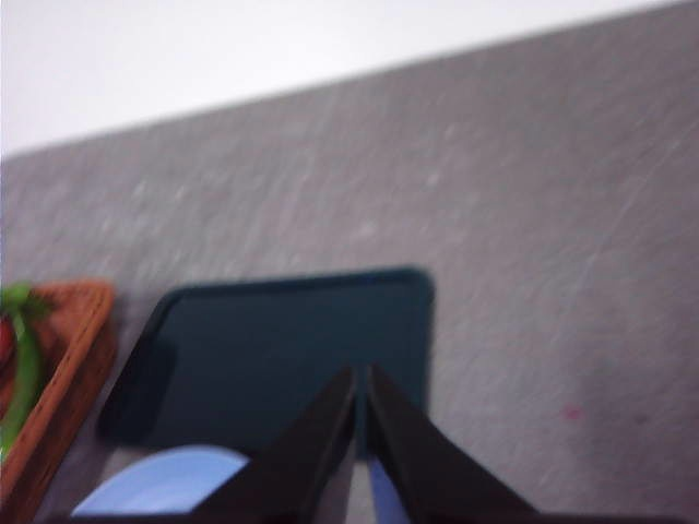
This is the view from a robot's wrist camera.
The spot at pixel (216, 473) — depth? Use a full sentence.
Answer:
The estimated depth of the spot at pixel (216, 473) from the camera is 31.9 cm.
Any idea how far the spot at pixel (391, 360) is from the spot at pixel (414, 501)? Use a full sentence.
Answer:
The actual distance between the spot at pixel (391, 360) and the spot at pixel (414, 501) is close to 29.9 cm.
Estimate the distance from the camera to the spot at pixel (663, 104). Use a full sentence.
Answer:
The estimated depth of the spot at pixel (663, 104) from the camera is 46.8 cm.
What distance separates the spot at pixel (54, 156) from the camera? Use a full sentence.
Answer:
The spot at pixel (54, 156) is at a depth of 85.2 cm.
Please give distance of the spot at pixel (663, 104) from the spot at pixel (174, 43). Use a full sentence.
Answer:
The 3D distance between the spot at pixel (663, 104) and the spot at pixel (174, 43) comes to 63.6 cm.
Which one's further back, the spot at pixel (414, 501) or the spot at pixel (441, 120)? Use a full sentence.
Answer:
Of the two, the spot at pixel (414, 501) and the spot at pixel (441, 120), the farther is the spot at pixel (441, 120).
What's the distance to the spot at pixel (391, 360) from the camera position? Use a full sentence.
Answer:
From the viewpoint of this photo, the spot at pixel (391, 360) is 36.3 cm away.
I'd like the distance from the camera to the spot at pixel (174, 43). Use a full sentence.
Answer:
The camera's distance to the spot at pixel (174, 43) comes out to 72.5 cm.
